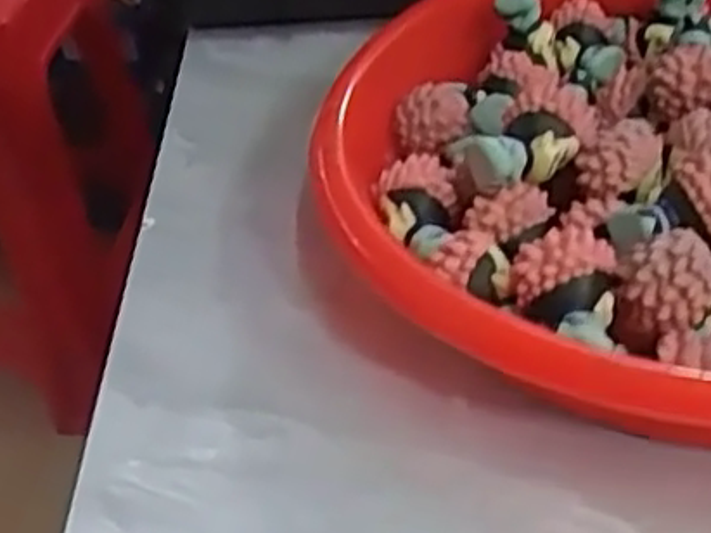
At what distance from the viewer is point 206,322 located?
0.797ft

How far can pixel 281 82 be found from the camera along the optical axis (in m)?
0.34

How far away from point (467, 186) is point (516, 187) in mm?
14

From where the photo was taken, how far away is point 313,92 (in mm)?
326

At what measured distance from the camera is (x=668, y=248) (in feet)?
0.66

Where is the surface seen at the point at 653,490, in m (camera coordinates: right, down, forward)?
(0.055, 0.042, 0.197)

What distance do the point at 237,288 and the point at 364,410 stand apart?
5.0 cm

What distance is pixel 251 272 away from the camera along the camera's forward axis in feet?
0.85

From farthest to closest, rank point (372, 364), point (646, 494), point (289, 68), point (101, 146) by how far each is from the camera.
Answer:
1. point (101, 146)
2. point (289, 68)
3. point (372, 364)
4. point (646, 494)

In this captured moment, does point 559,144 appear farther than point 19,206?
No

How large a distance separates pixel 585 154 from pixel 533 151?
0.038 feet

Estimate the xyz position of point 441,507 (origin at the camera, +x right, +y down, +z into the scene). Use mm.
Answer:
(16, 45, 199)

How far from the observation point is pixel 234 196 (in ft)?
0.93

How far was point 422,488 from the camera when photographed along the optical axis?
8.00 inches

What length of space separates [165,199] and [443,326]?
0.11m

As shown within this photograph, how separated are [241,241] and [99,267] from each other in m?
1.06

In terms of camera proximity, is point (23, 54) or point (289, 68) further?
point (23, 54)

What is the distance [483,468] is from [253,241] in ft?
0.30

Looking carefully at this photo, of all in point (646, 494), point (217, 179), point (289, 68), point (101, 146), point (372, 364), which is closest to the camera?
point (646, 494)

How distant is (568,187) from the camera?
243 millimetres

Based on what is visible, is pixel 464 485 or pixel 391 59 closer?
pixel 464 485

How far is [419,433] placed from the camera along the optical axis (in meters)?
0.21

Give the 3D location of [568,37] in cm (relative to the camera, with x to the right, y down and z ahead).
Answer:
(6.0, -6.4, 30.7)
